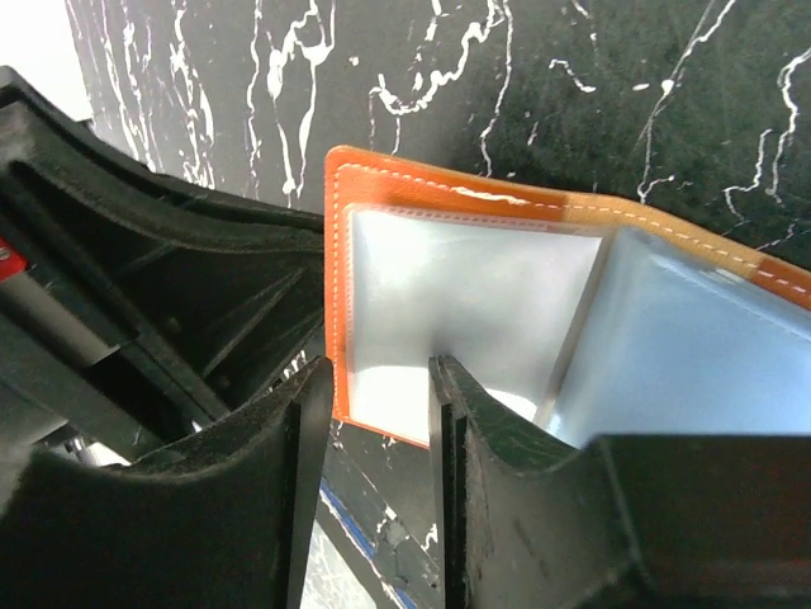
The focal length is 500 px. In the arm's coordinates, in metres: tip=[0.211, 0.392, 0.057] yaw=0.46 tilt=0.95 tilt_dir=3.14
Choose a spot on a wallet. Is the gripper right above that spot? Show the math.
Wallet: pixel (601, 314)
Where the gripper would land: (391, 359)
Gap right in the image ≈ 0.051 m
Gap up in the image ≈ 0.031 m
Image right, in the arm's axes = (cos(yaw), sin(yaw)) = (cos(0.46), sin(0.46)) = (0.896, 0.444)
Image up, in the arm's axes = (-sin(yaw), cos(yaw)) = (-0.444, 0.896)
Move = gap right × image right + gap up × image up = 0.051 × (0.896, 0.444) + 0.031 × (-0.444, 0.896) = (0.032, 0.050) m
New position = tip + move = (0.211, 0.392) + (0.032, 0.050) = (0.243, 0.442) m
Distance to move = √(0.032² + 0.050²) = 0.059 m
Lined up (within 0.02 m)? 0.059 ≥ 0.02, so no
